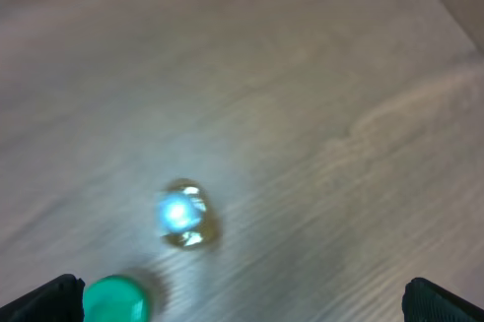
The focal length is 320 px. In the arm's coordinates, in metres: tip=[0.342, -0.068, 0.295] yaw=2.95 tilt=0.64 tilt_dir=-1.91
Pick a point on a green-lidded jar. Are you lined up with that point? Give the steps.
Green-lidded jar: at (117, 301)
Going straight down, the gripper lands at: (227, 254)
Gap right in the image: about -0.100 m
Gap up in the image: about -0.040 m
Image right, in the arm's axes = (cos(yaw), sin(yaw)) = (cos(2.95), sin(2.95)) = (-0.982, 0.190)
Image up, in the arm's axes = (-sin(yaw), cos(yaw)) = (-0.190, -0.982)
Move = gap right * image right + gap up * image up = -0.100 * (-0.982, 0.190) + (-0.040) * (-0.190, -0.982) = (0.106, 0.020) m
Target = tip + move = (0.342, -0.068) + (0.106, 0.020) = (0.448, -0.048) m
Distance to move = sqrt(0.106^2 + 0.020^2) = 0.108 m
Lined up (within 0.02 m)? 0.108 >= 0.02, so no
